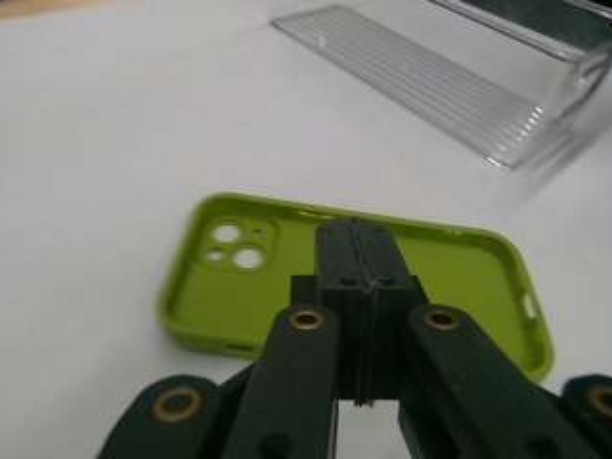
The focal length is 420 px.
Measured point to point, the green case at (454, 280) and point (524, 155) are 12 cm apart.
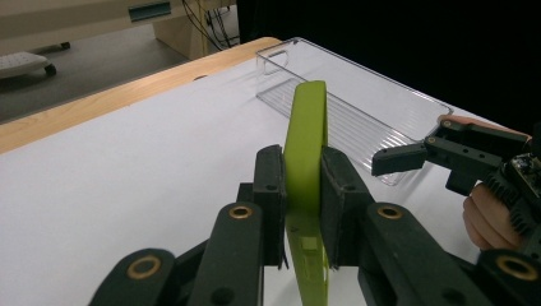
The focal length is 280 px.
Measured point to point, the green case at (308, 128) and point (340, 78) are 39 cm apart.
